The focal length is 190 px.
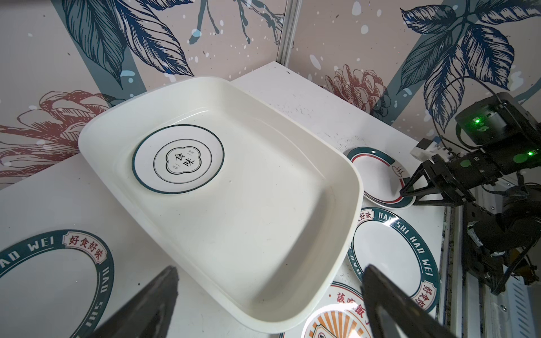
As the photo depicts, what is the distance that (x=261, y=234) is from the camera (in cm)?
35.4

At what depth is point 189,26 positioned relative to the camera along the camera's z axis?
46.7 centimetres

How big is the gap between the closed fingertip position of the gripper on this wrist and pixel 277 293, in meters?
0.251

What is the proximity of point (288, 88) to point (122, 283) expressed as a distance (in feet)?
2.140

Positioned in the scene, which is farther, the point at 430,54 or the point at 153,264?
the point at 430,54

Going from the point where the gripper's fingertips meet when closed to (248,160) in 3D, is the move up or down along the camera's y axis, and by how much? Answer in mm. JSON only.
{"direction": "up", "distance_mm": 62}

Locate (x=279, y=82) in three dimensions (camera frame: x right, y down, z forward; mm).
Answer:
(39, -282, 698)

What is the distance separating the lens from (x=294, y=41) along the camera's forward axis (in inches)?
30.30

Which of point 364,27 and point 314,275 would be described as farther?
point 364,27

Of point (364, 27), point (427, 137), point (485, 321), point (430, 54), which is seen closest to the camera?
point (485, 321)

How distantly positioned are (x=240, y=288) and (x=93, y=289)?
0.675ft

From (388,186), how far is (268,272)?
36.7cm

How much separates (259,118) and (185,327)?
394mm

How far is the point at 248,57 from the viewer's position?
2.250ft

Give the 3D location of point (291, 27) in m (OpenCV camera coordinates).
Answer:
(0.087, -0.499, 0.737)

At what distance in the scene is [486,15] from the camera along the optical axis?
0.446 m

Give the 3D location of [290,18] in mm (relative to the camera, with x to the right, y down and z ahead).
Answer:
(83, -518, 720)

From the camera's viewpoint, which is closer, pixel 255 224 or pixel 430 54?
pixel 255 224

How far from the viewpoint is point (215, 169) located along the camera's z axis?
1.371 ft

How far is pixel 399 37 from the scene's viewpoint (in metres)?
0.562

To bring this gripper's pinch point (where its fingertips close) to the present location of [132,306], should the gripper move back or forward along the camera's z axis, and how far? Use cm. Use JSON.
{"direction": "back", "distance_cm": 2.6}

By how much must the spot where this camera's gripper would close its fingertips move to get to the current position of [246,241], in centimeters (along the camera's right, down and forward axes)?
(-3.9, 7.8, 24.8)

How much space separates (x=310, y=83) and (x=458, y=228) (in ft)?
1.946

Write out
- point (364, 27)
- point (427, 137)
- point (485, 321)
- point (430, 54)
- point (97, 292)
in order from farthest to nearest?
point (427, 137) → point (364, 27) → point (430, 54) → point (485, 321) → point (97, 292)

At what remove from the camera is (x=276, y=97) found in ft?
2.089

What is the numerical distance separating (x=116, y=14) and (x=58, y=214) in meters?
0.347

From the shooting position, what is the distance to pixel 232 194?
0.392 m
